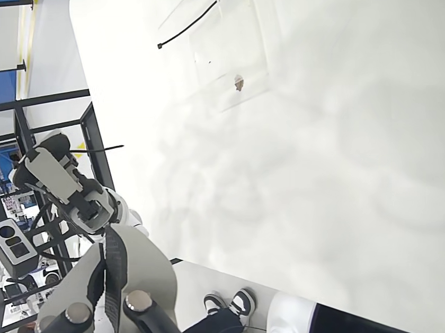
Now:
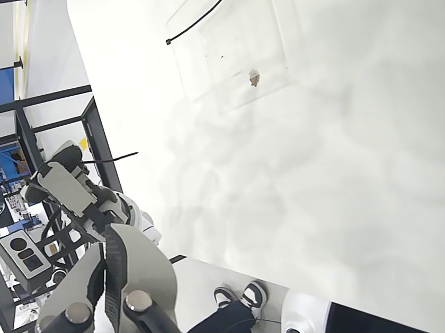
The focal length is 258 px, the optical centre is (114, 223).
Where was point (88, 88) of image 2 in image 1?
[86, 92]
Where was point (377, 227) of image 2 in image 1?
[349, 226]
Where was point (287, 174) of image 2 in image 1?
[267, 175]
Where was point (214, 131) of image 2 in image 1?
[202, 134]
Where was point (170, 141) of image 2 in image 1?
[161, 143]
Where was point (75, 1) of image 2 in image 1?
[76, 6]
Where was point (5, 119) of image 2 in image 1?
[4, 119]
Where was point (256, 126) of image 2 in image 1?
[239, 129]
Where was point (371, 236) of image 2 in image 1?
[343, 235]
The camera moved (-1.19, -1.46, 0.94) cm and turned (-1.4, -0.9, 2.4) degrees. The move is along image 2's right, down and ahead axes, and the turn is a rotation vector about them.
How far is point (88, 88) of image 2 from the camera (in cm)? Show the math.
Match in image 1: (86, 92)
Lens distortion: small
Corrected for the turn = (86, 92) rotated by (1.4, 0.9, -2.4) degrees = (84, 85)
Parallax in x = 84 - 88 = -4 px, too small to triangulate
Depth by eye ~ 101.7 cm
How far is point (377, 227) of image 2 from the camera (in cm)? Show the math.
Match in image 1: (349, 226)
Lens distortion: too large to triangulate
Depth by eye ~ 20.3 cm
